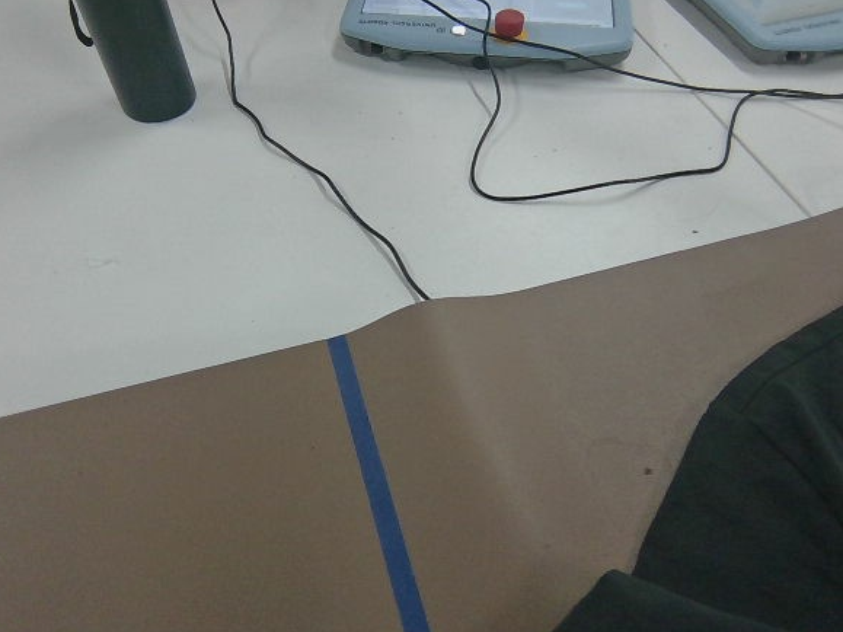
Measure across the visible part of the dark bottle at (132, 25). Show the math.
Physical size ≈ 6.8 cm
Edges: (93, 41), (167, 11)
Size in pixels = √((167 − 93)² + (41 − 11)²) = 80 px
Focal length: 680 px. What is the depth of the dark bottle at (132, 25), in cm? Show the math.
Depth = focal length × physical size ÷ size in pixels = 680 × 6.8 ÷ 80 = 57.8 cm
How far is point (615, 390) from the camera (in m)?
0.34
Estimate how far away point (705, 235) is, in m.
0.55
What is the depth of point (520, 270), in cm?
52.6
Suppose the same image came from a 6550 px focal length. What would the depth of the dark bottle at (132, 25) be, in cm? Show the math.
Depth = focal length × physical size ÷ size in pixels = 6550 × 6.8 ÷ 80 = 556.8 cm
